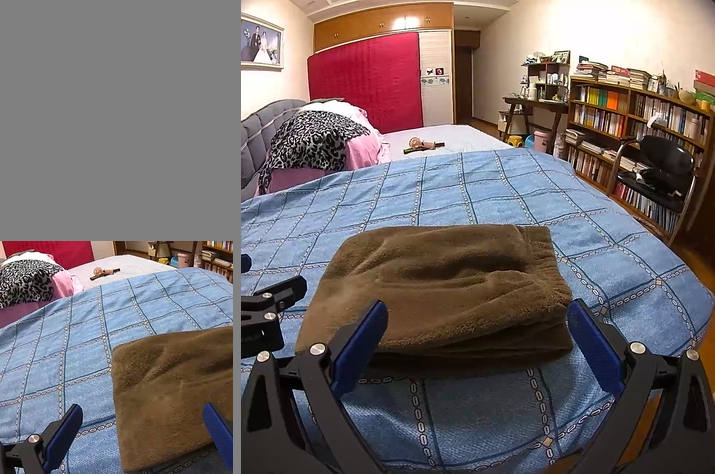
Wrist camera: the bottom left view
Find which of the brown pants at <192, 386> and the point at <20, 384> lies farther from the camera.
the point at <20, 384>
Estimate how far from the lens the point at <76, 345> is.
474 mm
Between the blue checked bedspread at <46, 354> and the brown pants at <192, 386>, what's the distance?
426 mm
Of the blue checked bedspread at <46, 354> and the point at <186, 446>, which lies nearer to the camera?
the point at <186, 446>
Camera distance of the point at <100, 435>?
263 mm
Is the point at <120, 392> at less than 400 mm from the camera? (yes/no)
yes
